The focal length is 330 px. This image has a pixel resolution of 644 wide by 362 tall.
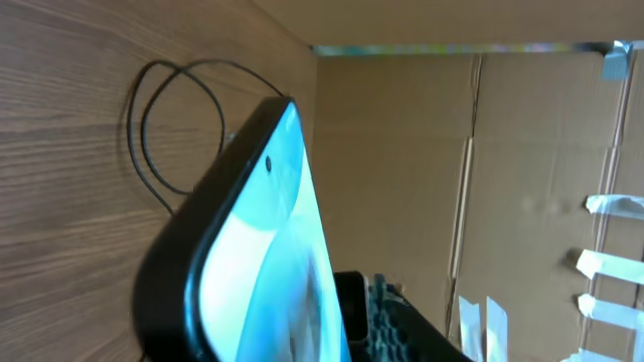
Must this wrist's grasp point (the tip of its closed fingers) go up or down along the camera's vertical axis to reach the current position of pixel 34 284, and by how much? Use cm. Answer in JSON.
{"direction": "down", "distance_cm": 7.2}

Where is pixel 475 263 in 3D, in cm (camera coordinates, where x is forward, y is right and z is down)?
(88.9, 41.7, 22.5)

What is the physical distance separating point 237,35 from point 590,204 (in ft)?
2.956

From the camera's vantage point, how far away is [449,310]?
3.011ft

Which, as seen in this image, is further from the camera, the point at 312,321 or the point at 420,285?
the point at 420,285

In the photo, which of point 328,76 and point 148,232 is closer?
point 148,232

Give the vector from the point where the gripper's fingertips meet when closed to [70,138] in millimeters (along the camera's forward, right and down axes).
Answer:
(258, -274, -81)

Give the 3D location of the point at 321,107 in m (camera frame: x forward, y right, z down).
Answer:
(0.999, -0.004, -0.228)

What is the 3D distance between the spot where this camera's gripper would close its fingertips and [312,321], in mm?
8

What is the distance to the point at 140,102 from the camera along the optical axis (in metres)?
0.430

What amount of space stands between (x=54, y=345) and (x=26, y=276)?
9.3 centimetres

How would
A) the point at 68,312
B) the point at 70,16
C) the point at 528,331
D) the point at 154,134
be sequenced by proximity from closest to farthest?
the point at 70,16 < the point at 68,312 < the point at 154,134 < the point at 528,331

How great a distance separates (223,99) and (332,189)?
497 mm

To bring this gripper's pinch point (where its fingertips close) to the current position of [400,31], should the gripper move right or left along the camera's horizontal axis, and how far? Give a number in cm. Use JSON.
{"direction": "right", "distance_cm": 18.5}

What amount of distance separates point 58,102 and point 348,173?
74.0cm

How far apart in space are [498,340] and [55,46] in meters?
1.097

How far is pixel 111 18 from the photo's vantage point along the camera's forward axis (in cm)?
38.2

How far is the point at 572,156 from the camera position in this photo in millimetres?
798

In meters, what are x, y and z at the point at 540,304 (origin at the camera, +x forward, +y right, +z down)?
(0.847, 0.571, 0.321)

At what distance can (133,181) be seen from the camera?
17.01 inches

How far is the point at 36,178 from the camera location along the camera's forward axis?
1.075ft

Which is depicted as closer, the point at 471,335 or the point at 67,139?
the point at 67,139

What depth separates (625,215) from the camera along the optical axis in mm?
773

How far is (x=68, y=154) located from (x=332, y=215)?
2.432 ft

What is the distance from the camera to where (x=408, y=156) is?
0.923 metres

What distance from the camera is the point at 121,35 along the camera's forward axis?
39.6 centimetres

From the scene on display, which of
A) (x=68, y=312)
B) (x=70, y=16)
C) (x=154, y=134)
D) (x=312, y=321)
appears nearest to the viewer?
(x=312, y=321)
